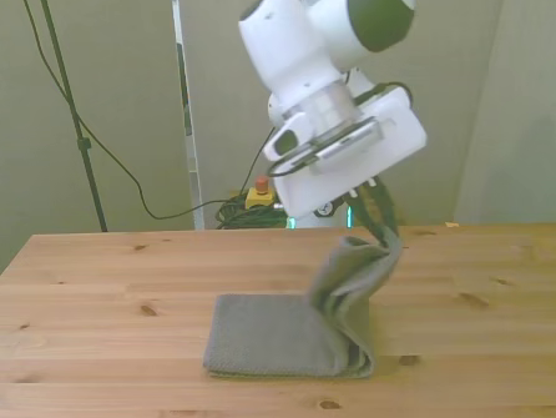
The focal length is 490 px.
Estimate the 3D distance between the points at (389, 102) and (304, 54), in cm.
12.3
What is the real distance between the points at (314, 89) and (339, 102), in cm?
3.4
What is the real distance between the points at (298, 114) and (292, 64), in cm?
5.6
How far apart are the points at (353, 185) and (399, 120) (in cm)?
9.5
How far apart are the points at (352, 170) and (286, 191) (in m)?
0.09
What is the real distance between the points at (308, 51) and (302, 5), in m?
0.06
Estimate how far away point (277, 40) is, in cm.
56.0
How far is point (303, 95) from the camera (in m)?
0.58
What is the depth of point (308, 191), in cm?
62.8
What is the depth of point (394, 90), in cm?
61.1
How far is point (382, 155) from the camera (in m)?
0.62
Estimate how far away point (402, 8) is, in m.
0.57
